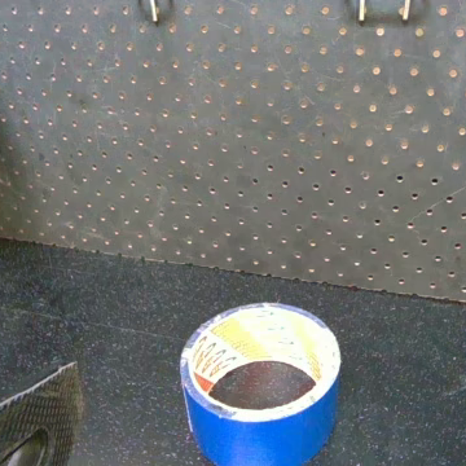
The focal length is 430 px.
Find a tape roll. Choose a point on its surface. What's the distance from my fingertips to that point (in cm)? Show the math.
Where the fingertips would meet: at (280, 367), depth ≈ 9.9 cm
Tape roll: at (262, 356), depth ≈ 29.7 cm
Forward = object depth - fingertip depth = 29.7 - 9.9 = 19.8 cm
Right of the fingertips ≈ -1.2 cm
Down from the fingertips ≈ 5.3 cm
Straight-line distance = √(forward² + right² + down²) = √(19.8² + (-1.2)² + 5.3²) = 20.5 cm
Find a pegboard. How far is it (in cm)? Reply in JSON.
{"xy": [440, 154], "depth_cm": 30.9}
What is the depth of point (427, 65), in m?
0.29
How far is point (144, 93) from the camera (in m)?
0.35
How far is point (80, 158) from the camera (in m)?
0.39
